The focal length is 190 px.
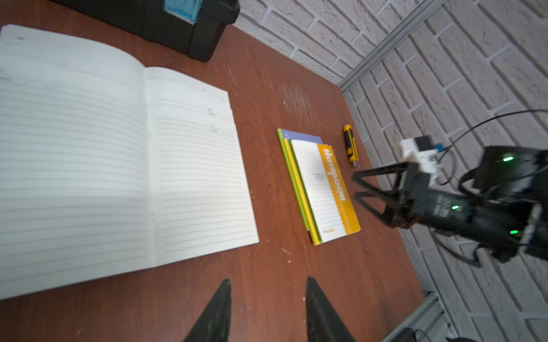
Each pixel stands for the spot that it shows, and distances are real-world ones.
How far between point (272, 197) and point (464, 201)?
29.0 cm

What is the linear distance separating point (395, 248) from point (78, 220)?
0.65 m

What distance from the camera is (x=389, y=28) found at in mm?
647

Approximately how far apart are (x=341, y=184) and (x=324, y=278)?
21.8 centimetres

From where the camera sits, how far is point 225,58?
0.43 m

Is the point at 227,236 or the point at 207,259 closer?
the point at 207,259

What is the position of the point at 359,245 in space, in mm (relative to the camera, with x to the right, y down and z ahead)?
(205, 148, 439)

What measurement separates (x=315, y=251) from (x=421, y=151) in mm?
249

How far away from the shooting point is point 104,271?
0.18 metres

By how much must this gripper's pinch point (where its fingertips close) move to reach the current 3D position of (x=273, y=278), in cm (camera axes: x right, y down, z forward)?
(0.5, 9.1, 19.0)

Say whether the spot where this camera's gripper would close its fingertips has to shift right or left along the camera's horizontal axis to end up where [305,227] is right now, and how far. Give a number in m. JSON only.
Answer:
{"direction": "right", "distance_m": 0.067}

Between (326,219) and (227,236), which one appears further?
(326,219)

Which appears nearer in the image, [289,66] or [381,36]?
[289,66]

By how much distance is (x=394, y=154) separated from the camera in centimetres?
65.1

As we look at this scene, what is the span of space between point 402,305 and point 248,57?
66.9cm

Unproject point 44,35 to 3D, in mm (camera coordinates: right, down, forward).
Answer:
(-281, -165, 239)

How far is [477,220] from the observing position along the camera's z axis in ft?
0.88

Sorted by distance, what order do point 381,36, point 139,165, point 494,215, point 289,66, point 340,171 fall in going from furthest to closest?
1. point 381,36
2. point 289,66
3. point 340,171
4. point 494,215
5. point 139,165

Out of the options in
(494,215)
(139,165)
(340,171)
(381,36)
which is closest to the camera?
(139,165)

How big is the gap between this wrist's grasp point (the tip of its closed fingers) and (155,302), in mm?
173

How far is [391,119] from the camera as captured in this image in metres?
0.67

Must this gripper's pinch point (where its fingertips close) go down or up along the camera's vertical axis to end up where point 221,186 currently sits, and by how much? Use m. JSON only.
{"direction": "up", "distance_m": 0.036}

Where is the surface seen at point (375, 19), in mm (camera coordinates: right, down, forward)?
(336, -470, 613)

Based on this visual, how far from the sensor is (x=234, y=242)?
0.27m

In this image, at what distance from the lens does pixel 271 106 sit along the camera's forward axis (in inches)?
18.08

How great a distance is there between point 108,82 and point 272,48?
0.52m

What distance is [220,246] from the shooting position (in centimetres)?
25.7
